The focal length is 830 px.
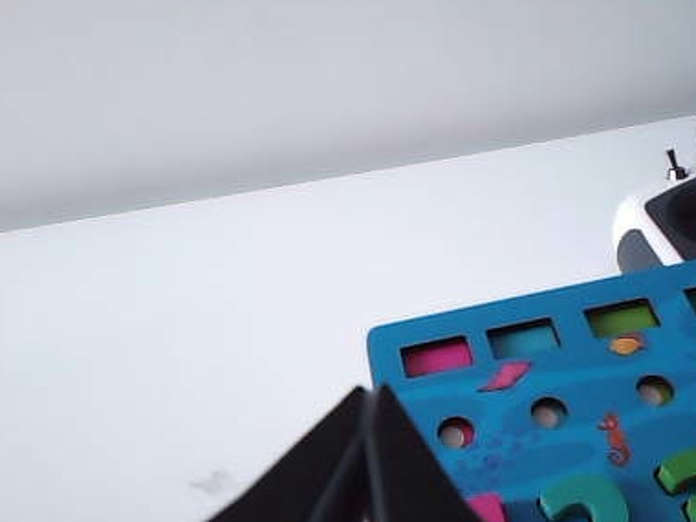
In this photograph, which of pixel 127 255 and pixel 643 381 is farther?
pixel 127 255

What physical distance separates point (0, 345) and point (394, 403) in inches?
15.21

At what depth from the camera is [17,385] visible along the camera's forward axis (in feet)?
1.41

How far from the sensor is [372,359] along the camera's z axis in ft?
1.01

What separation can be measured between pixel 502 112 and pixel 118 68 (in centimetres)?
25.5

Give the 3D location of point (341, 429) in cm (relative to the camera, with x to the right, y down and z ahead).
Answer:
(-0.1, 2.4, 11.8)

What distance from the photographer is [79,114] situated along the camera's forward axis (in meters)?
0.55

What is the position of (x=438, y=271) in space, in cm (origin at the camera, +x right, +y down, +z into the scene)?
(5.1, 0.6, 45.8)

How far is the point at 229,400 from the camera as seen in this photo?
1.285ft

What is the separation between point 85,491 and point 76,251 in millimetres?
207

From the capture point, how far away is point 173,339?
0.44 metres

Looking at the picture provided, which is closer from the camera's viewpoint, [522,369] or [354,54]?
[522,369]

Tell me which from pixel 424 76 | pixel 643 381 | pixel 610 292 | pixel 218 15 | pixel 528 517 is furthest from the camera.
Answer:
pixel 424 76

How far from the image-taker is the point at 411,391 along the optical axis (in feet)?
0.97

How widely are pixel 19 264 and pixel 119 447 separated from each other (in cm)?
19.7

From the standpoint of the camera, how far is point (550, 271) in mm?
446

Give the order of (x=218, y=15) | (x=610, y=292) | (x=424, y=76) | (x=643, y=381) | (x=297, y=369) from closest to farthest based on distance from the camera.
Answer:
(x=643, y=381), (x=610, y=292), (x=297, y=369), (x=218, y=15), (x=424, y=76)

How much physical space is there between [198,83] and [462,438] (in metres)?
0.34

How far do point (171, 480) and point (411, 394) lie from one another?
0.12 m

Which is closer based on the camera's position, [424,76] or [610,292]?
[610,292]

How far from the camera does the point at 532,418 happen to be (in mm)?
285

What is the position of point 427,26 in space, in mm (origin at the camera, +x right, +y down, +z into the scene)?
(52, -151, 538)

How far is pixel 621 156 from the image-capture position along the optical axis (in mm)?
539
